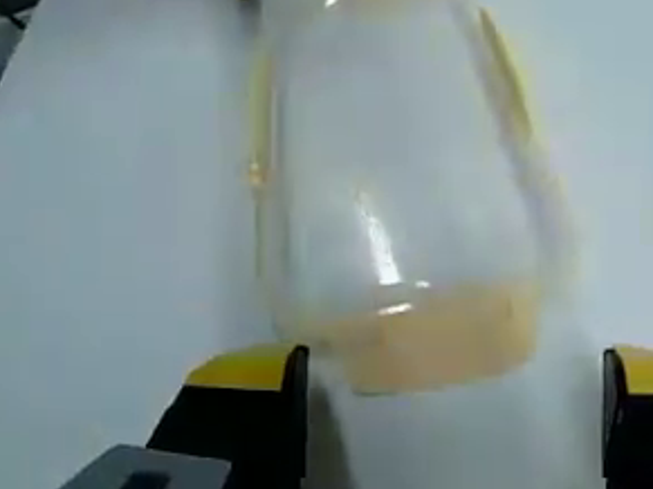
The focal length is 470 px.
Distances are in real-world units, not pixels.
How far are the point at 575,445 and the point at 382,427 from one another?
0.060 meters

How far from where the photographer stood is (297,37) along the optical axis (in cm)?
22.6

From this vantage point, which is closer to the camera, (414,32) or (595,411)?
(595,411)

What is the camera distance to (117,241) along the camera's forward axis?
0.190 meters

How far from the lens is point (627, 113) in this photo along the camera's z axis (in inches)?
6.85

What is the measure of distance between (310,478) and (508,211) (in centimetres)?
11.6

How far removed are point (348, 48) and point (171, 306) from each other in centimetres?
14.3

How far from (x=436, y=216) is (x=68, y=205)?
16.8cm

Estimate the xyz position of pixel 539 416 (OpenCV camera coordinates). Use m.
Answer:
(0.063, 0.057, 0.134)

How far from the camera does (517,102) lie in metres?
0.186

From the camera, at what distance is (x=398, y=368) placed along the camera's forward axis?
0.147 metres

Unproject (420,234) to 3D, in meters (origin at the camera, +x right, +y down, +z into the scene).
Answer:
(0.033, -0.003, 0.168)

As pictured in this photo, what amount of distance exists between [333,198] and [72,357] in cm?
12.6

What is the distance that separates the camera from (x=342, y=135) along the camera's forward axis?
0.631 ft

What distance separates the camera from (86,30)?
0.885 ft

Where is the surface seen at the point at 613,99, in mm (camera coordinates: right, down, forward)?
(128, -62, 178)

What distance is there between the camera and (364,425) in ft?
0.471

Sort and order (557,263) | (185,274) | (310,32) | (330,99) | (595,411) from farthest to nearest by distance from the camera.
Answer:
1. (310,32)
2. (330,99)
3. (185,274)
4. (557,263)
5. (595,411)

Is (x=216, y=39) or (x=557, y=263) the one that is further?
(x=216, y=39)

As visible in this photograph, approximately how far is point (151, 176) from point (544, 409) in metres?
0.179

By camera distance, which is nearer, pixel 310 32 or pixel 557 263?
pixel 557 263

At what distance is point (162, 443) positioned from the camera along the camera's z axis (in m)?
0.083

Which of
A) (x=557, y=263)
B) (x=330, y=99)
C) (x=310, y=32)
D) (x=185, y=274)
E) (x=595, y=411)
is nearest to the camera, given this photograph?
(x=595, y=411)
